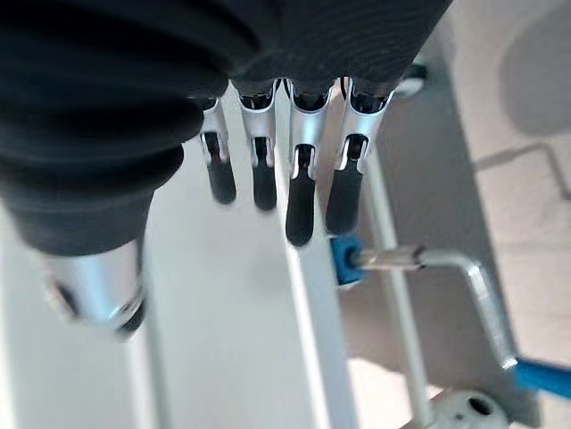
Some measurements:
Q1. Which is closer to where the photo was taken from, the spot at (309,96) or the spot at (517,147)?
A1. the spot at (309,96)

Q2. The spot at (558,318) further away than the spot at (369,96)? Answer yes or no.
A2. yes

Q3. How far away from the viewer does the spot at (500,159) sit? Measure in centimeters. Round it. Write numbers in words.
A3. fifty centimetres

